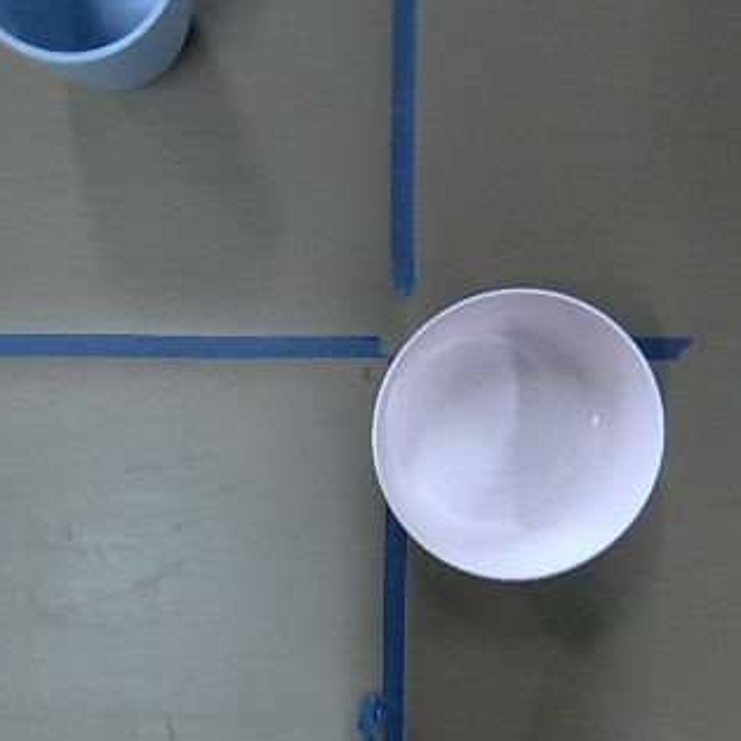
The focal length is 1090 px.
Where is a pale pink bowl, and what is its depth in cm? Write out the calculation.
Position in the image: (518, 434)
Opposite edges: (518, 288), (518, 582)
Apparent size = 582 - 288 = 294 px
Actual size ~ 12.1 cm
Depth = focal length * actual size / apparent size = 1090 * 12.1 / 294 = 44.9 cm
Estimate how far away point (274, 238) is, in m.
0.477
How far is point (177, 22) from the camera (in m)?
0.413
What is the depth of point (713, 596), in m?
0.502
